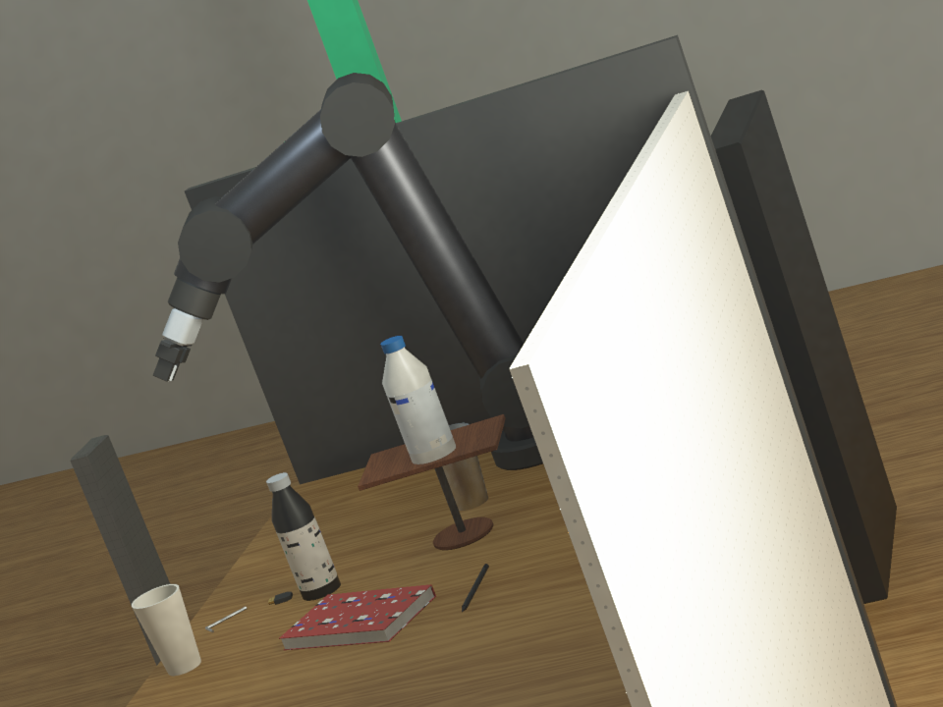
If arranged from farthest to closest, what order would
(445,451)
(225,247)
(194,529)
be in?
1. (194,529)
2. (225,247)
3. (445,451)

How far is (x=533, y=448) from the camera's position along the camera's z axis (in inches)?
122.49

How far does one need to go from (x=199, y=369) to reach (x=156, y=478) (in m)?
0.40

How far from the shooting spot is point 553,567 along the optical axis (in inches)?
107.17

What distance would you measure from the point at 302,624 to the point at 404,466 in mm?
253

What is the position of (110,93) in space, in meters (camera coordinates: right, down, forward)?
(-1.111, -0.799, 6.670)

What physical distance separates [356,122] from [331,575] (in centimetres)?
62.5

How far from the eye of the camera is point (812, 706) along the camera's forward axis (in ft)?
9.28

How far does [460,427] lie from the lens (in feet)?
9.72

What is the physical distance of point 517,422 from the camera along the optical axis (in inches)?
122.54

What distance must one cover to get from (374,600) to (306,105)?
3.85m

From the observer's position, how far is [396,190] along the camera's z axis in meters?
3.04

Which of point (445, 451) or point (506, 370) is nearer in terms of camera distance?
point (445, 451)

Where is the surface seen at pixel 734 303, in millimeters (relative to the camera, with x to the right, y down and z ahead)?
(367, -69, 3024)

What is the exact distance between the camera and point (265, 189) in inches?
119.94

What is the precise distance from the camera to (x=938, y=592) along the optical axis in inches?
159.44

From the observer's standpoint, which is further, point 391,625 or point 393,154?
point 393,154

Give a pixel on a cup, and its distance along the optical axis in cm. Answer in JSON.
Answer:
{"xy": [168, 627], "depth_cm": 279.6}
